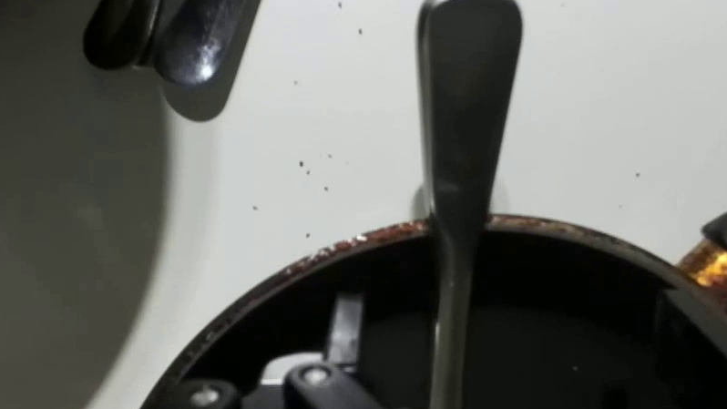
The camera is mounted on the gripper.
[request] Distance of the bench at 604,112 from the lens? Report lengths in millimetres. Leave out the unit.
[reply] 201
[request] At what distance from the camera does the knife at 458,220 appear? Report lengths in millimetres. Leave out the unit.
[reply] 154
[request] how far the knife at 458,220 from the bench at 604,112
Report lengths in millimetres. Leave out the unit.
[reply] 76
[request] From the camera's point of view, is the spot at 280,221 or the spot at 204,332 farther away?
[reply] spot at 280,221
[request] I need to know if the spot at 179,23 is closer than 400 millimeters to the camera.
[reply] Yes.
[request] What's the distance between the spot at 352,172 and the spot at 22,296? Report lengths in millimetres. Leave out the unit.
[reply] 105
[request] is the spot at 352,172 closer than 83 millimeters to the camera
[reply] No.
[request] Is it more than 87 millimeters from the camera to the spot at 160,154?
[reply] Yes.
